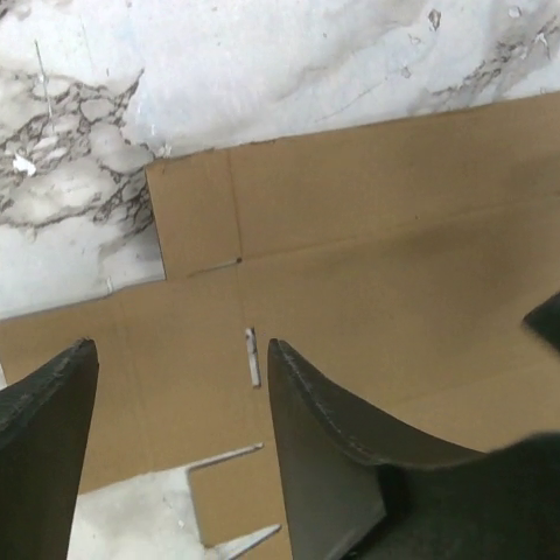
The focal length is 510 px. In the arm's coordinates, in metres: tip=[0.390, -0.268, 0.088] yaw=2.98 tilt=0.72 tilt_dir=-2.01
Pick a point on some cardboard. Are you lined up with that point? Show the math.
Cardboard: pixel (370, 242)
Going straight down, the gripper lands at: (148, 301)
Error right in the image ≈ 0.104 m
Error up in the image ≈ 0.023 m
Image right, in the arm's axes = (cos(yaw), sin(yaw)) = (cos(2.98), sin(2.98)) = (-0.987, 0.161)
Image up, in the arm's axes = (-sin(yaw), cos(yaw)) = (-0.161, -0.987)
Move = error right × image right + error up × image up = 0.104 × (-0.987, 0.161) + 0.023 × (-0.161, -0.987) = (-0.106, -0.006) m
Goal = tip + move = (0.390, -0.268) + (-0.106, -0.006) = (0.284, -0.274) m
Length of the move = √((-0.106)² + (-0.006)²) = 0.106 m
Lined up (within 0.02 m)? 0.106 ≥ 0.02, so no
